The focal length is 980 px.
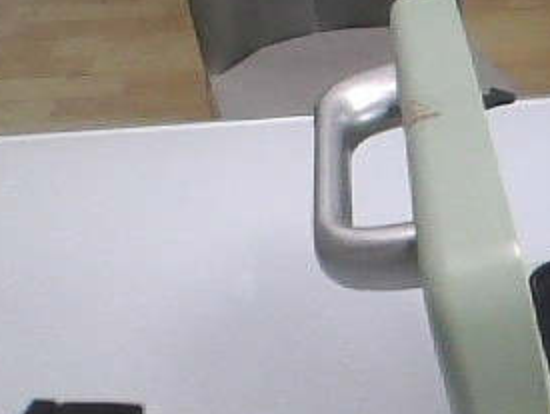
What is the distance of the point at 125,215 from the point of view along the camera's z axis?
2.519 feet

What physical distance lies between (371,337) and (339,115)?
245 mm

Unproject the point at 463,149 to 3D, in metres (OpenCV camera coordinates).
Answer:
(0.065, -0.020, 0.339)

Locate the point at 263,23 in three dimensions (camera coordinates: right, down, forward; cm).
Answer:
(-1.8, -30.6, 166.9)

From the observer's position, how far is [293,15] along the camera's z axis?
1.692 meters

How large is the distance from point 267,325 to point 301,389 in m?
0.065

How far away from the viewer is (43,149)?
2.837ft

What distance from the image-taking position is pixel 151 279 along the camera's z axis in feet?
2.291

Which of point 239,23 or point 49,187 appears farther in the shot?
point 239,23

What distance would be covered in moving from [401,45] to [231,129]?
44.5cm

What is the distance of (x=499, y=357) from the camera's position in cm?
28.0

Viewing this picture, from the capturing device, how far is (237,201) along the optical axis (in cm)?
76.7

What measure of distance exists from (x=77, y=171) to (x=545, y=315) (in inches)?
17.20

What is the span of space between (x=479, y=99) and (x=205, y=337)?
0.326 meters

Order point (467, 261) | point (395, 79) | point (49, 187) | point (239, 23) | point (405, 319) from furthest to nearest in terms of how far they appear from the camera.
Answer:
point (239, 23) → point (49, 187) → point (405, 319) → point (395, 79) → point (467, 261)

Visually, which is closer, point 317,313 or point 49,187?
point 317,313

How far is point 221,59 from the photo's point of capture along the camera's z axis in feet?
5.325

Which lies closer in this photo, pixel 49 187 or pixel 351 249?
pixel 351 249

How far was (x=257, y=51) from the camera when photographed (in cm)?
168.1

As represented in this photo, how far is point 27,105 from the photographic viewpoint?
266.5cm

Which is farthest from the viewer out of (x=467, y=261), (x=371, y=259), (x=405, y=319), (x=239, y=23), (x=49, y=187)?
(x=239, y=23)

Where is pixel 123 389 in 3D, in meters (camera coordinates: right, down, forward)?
(-0.091, 0.111, 0.610)

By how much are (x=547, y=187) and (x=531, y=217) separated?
4.2cm
